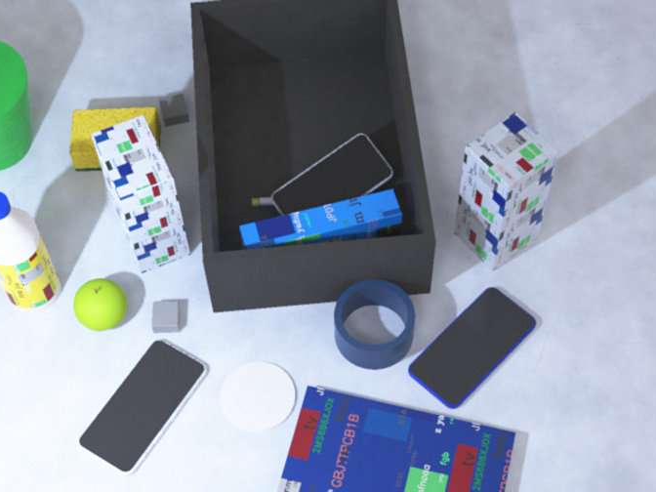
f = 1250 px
How far into the scene is the point at (226,169), counting from the camera? Measure in m. Number only.
1.59
In this picture, how far from the camera is the phone at pixel (336,178)? Measure in m. Number only.
1.54
From the camera, how far is the point at (614,468)? Measure in m. Number only.
1.38
How far from the camera would you say the box at pixel (504,189) is? Measure in m. Number only.
1.36
